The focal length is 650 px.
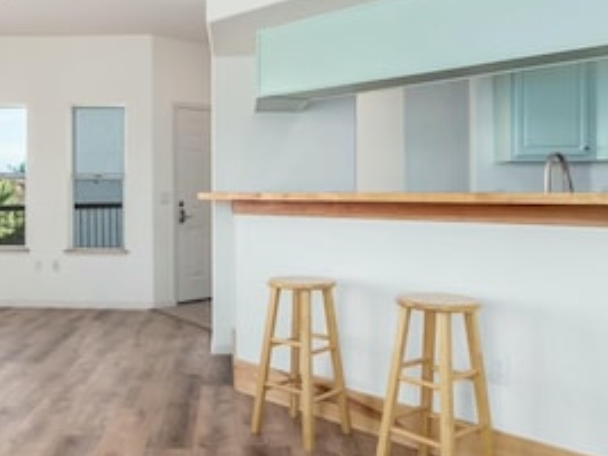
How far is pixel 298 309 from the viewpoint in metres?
3.30

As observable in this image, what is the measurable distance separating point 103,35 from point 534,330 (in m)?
5.21

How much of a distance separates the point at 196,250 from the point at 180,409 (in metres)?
3.62

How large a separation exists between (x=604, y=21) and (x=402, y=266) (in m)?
1.31

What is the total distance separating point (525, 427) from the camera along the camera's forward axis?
9.50 feet

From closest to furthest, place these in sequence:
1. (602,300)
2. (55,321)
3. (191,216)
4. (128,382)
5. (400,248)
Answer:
(602,300) → (400,248) → (128,382) → (55,321) → (191,216)

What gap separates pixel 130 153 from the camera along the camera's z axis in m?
6.52

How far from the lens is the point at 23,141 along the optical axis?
21.0 ft

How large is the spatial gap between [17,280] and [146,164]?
71.5 inches

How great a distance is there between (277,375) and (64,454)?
1.21 metres

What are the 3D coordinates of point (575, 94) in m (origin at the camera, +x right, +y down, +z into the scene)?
(1.44, -0.75, 3.88)

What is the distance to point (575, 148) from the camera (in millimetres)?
3914

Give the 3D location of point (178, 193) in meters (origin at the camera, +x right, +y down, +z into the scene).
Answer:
(-1.37, -0.37, 6.85)

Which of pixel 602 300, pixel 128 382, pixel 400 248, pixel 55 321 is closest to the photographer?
pixel 602 300

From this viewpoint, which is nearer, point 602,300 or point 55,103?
point 602,300

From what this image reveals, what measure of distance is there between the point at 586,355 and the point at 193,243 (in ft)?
16.0

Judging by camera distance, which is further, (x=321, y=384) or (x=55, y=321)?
(x=55, y=321)

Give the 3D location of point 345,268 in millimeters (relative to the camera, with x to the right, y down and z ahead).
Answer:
(187, 201, 3485)

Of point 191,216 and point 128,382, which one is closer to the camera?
point 128,382

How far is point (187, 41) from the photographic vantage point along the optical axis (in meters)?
6.87

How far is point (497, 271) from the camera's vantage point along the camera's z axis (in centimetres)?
294

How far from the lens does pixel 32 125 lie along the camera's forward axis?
635 centimetres

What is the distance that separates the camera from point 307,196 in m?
3.36
